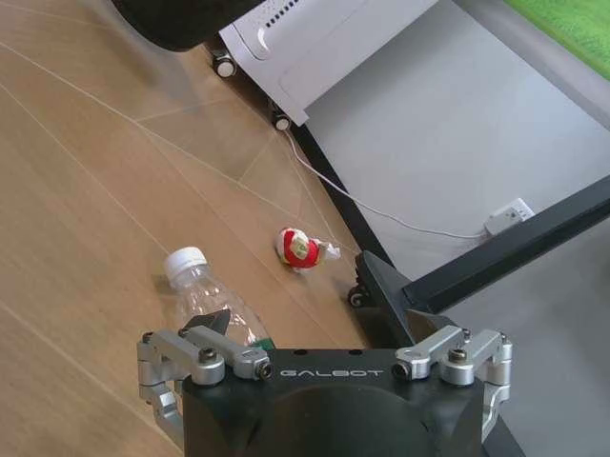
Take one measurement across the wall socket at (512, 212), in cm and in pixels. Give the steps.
Real span ≈ 12.1 cm
Edge pixels: (485, 227), (528, 205)
Apparent span = sqrt((528 - 485)^2 + (227 - 205)^2) = 48 px
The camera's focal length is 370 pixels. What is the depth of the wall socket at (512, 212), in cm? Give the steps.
Distance from the camera = focal length * real span / apparent span = 370 * 12.1 / 48 = 93.3 cm
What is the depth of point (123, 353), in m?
0.231
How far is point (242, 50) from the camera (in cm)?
87.8
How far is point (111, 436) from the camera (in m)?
0.195
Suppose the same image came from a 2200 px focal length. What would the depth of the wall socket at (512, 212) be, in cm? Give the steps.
Distance from the camera = focal length * real span / apparent span = 2200 * 12.1 / 48 = 554.6 cm
